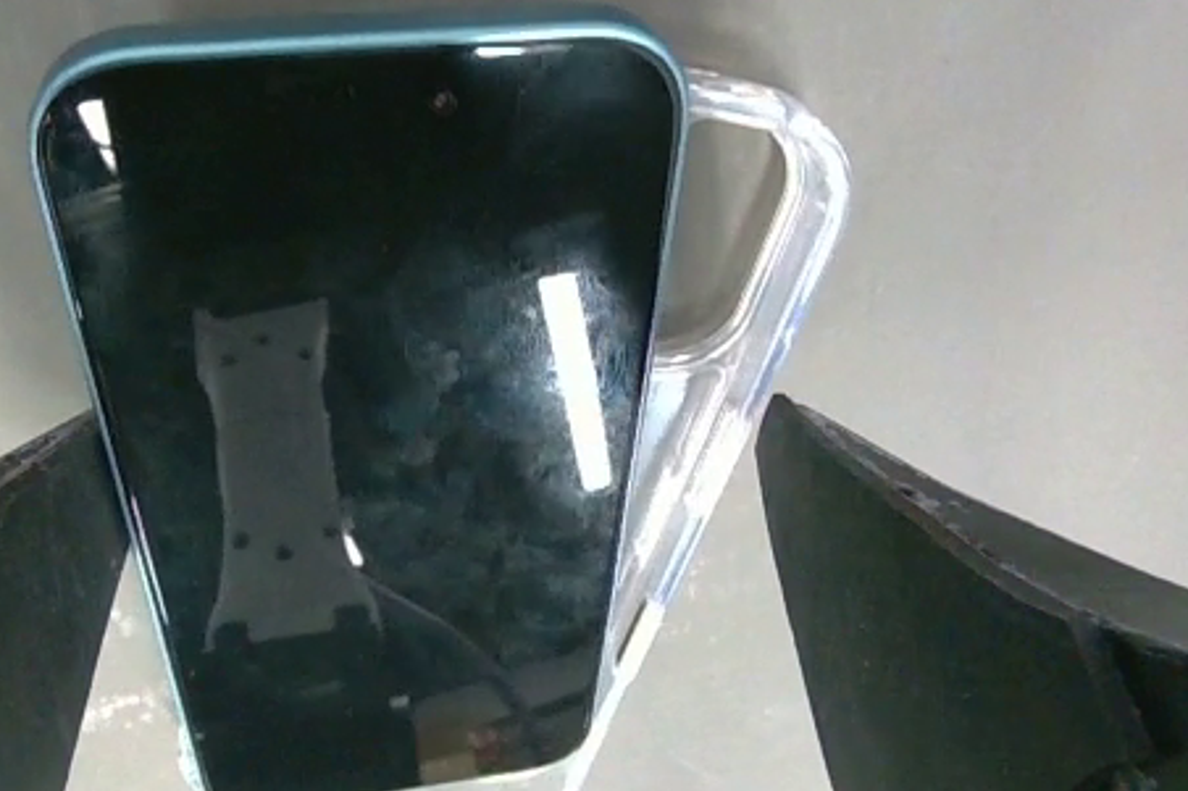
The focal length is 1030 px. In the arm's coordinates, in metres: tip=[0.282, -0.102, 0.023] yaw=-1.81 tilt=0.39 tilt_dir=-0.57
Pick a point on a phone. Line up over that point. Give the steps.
Phone: pixel (358, 250)
Where the gripper would land: (452, 424)
Offset right in the image ≈ -0.013 m
Offset up in the image ≈ 0.037 m
Image right, in the arm's axes = (cos(yaw), sin(yaw)) = (cos(-1.81), sin(-1.81)) = (-0.237, -0.972)
Image up, in the arm's axes = (-sin(yaw), cos(yaw)) = (0.972, -0.237)
Move = offset right * image right + offset up * image up = -0.013 * (-0.237, -0.972) + 0.037 * (0.972, -0.237) = (0.039, 0.004) m
New position = tip + move = (0.282, -0.102) + (0.039, 0.004) = (0.321, -0.098) m
Length of the move = sqrt(0.039^2 + 0.004^2) = 0.039 m
Lined up before moving (within 0.02 m)? 0.039 >= 0.02, so no
